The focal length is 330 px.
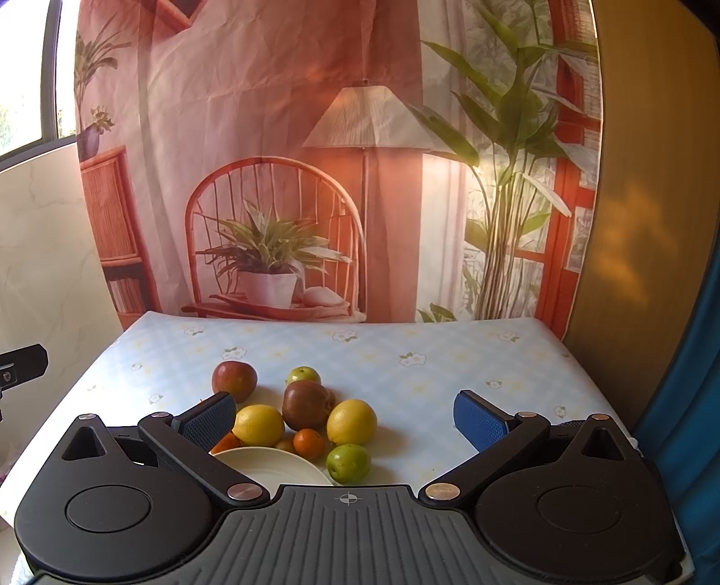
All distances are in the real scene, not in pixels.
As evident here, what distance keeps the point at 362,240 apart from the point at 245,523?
25.30 inches

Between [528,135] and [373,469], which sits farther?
[528,135]

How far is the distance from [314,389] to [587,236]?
2.110 ft

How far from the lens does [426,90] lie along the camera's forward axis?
493mm

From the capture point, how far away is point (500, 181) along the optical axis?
56.6cm

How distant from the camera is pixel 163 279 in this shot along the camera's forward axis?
76.1 cm

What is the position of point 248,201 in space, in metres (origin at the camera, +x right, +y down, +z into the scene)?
(-0.198, -0.231, 0.641)

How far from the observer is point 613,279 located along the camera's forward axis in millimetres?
566

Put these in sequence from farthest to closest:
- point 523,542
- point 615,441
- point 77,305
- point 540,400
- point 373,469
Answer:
point 77,305, point 540,400, point 373,469, point 615,441, point 523,542

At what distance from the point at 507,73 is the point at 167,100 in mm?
687

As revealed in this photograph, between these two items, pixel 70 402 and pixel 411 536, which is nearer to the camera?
pixel 411 536

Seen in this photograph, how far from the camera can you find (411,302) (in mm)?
731

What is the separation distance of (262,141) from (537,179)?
54.5cm

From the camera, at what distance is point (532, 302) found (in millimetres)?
673

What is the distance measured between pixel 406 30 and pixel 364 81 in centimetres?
13.5

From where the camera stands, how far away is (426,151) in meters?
0.557

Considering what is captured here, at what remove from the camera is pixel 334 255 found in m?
0.683

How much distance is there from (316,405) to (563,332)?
25.48 inches

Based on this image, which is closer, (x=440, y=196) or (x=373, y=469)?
(x=373, y=469)

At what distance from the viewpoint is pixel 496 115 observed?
50.3cm

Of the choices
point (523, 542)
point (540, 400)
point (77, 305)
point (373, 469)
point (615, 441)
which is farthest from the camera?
point (77, 305)

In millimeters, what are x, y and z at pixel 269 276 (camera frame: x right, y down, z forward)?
(-166, -84, 722)

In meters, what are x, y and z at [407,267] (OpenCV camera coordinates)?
(0.129, -0.098, 0.688)
